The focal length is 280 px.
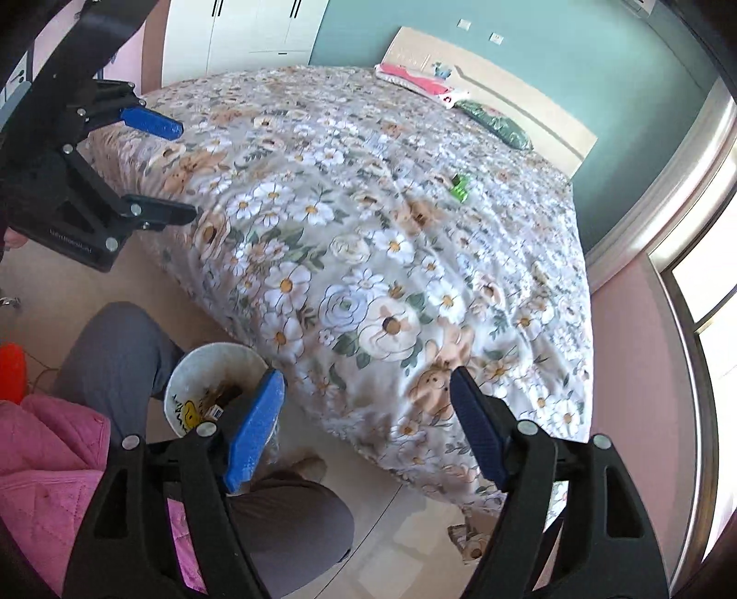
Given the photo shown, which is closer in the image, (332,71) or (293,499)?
(293,499)

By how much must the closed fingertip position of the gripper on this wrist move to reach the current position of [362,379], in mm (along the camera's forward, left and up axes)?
(233, 5, -65)

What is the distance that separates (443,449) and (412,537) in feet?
1.976

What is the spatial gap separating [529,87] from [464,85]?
0.513 meters

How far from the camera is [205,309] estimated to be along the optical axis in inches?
21.90

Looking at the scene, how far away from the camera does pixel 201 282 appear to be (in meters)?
0.452

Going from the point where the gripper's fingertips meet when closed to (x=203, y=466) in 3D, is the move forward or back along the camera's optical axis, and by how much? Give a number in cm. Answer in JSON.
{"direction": "back", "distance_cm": 7.0}

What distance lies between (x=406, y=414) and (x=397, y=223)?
343mm

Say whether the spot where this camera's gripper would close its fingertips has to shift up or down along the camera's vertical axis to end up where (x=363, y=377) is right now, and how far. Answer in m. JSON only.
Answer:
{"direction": "down", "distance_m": 0.062}

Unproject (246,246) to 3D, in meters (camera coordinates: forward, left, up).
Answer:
(0.411, 0.186, 0.087)

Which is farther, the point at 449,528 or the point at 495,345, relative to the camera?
the point at 449,528

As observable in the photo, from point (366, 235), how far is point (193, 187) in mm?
343

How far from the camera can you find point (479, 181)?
0.817 meters

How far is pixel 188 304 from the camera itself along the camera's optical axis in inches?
33.25

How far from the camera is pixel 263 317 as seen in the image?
40.3 centimetres

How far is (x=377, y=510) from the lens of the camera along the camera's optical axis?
671 mm

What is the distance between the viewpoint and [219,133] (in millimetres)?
542

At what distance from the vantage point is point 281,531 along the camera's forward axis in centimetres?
26.6

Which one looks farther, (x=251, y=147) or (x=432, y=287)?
(x=251, y=147)

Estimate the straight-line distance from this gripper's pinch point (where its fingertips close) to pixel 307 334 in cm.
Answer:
26.3

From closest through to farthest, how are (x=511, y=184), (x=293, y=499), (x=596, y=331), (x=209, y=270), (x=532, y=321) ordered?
(x=293, y=499)
(x=209, y=270)
(x=532, y=321)
(x=511, y=184)
(x=596, y=331)

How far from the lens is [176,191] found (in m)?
0.424

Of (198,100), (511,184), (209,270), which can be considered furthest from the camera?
(511,184)

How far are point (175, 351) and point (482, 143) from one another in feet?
5.047

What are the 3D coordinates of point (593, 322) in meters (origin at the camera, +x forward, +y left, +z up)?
(1.392, -1.480, -0.132)

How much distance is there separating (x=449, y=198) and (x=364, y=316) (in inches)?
18.47

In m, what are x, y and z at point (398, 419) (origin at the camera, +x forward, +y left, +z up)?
(0.360, -0.045, -0.160)
